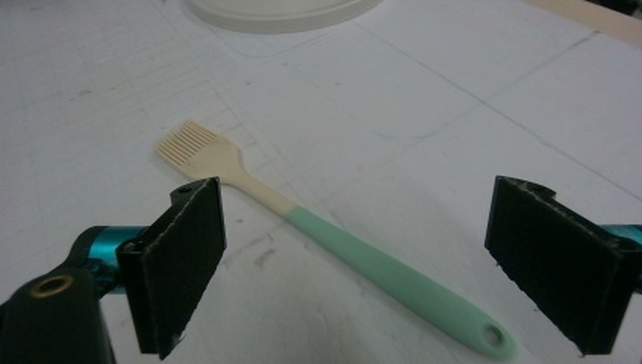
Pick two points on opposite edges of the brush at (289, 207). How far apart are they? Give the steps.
True size ≈ 20.7 cm
Endpoints: (168, 134), (514, 343)
Size in the image = √((514 − 168)² + (343 − 134)²) = 404 px
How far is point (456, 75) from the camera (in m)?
0.224
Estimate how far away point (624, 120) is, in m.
0.188
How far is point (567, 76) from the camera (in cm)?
21.5
